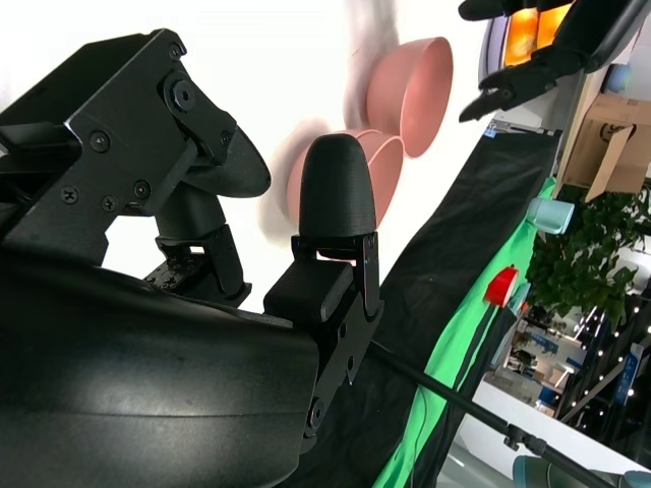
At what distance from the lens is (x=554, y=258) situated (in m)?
2.971

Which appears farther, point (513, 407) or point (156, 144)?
point (513, 407)

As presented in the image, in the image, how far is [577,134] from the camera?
1.792m

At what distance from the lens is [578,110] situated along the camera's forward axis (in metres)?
1.655

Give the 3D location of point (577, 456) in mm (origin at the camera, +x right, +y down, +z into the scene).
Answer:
(1064, 902, 1693)

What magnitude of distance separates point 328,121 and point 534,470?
1290 mm

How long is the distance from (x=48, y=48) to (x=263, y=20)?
14.4 centimetres

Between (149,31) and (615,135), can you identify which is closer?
(149,31)

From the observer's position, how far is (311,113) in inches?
14.10

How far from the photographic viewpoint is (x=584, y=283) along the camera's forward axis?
9.675 ft

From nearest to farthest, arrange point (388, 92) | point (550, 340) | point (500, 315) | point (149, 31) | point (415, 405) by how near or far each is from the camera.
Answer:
point (149, 31)
point (388, 92)
point (415, 405)
point (500, 315)
point (550, 340)

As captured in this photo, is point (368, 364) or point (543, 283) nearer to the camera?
point (368, 364)

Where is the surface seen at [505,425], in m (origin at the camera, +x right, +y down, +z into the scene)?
(0.325, 0.330, 0.731)

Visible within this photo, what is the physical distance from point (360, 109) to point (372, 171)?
79 millimetres

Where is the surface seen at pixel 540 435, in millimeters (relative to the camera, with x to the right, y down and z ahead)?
(955, 853, 1785)

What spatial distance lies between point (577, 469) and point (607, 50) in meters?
0.692

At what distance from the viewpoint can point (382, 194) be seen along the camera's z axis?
402mm

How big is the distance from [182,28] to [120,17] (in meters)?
0.037

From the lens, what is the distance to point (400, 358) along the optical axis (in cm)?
85.6

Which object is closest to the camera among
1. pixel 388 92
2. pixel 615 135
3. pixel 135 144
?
pixel 135 144

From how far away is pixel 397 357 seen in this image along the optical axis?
2.812 ft

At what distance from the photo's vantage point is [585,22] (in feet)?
0.882

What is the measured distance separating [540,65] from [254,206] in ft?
0.811
